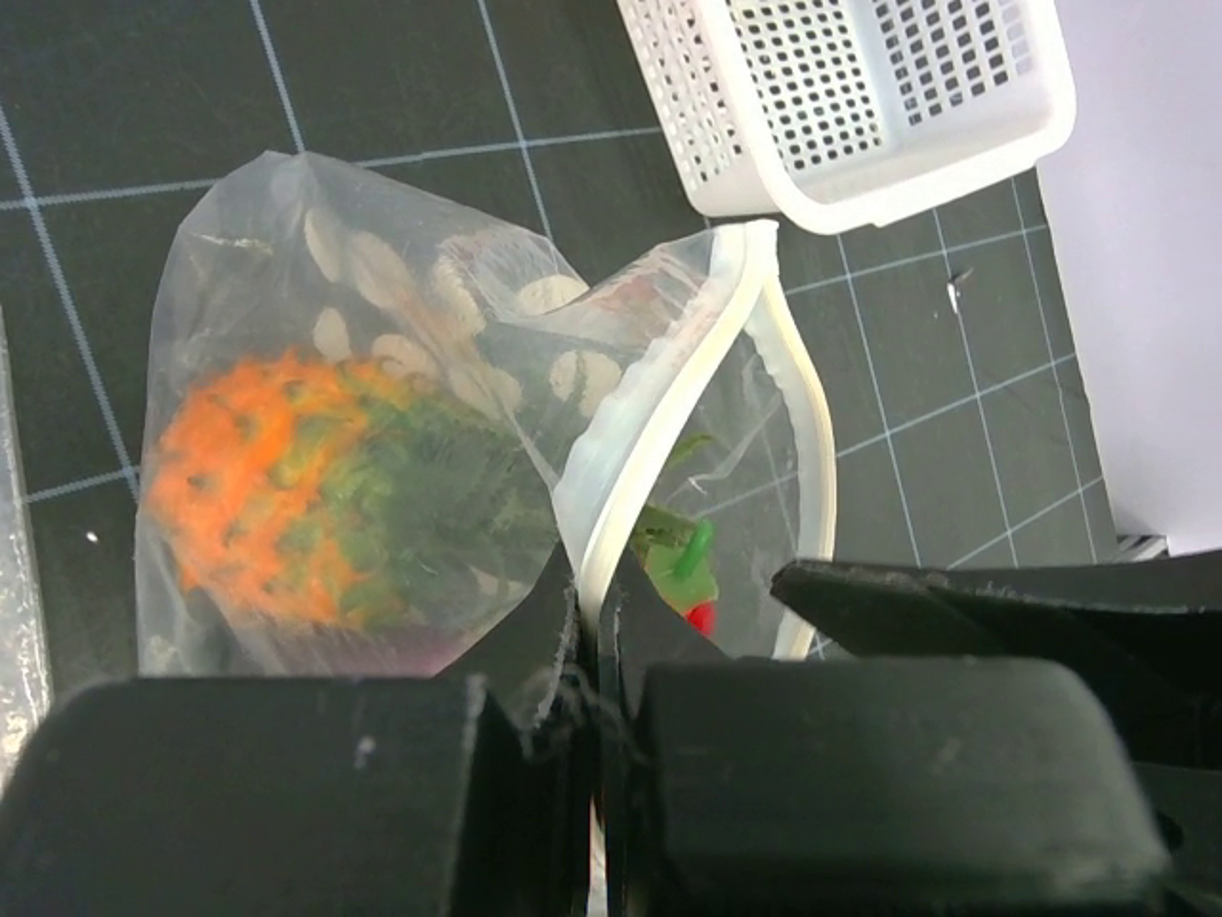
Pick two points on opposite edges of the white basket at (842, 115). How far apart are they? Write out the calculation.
Actual size: about 25.0 cm
Edges: (659, 116), (1074, 116)
Size in the image = 1074 - 659 = 415 px
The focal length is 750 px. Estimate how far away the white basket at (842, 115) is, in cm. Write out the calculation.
Distance = focal length * actual size / size in the image = 750 * 25.0 / 415 = 45.2 cm
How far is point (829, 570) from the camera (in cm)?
18.2
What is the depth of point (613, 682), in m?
0.080
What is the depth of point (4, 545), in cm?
27.3
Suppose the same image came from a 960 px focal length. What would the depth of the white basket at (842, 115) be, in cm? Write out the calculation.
Distance = focal length * actual size / size in the image = 960 * 25.0 / 415 = 57.8 cm
